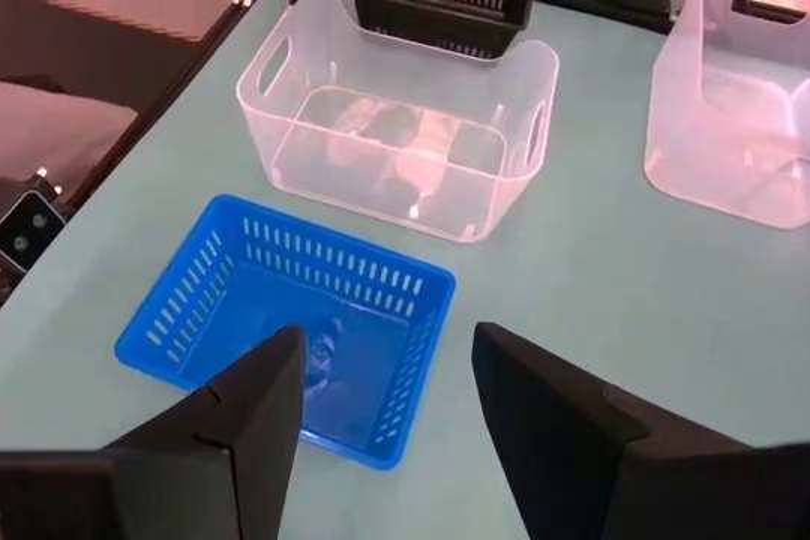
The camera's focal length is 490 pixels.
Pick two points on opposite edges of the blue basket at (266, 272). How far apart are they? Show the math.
Actual size ≈ 15.4 cm
Edges: (165, 270), (427, 376)
Apparent size = √((427 - 165)² + (376 - 270)²) = 283 px
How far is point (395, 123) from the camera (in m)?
0.414
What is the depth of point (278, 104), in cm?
38.5
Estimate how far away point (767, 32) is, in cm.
44.2
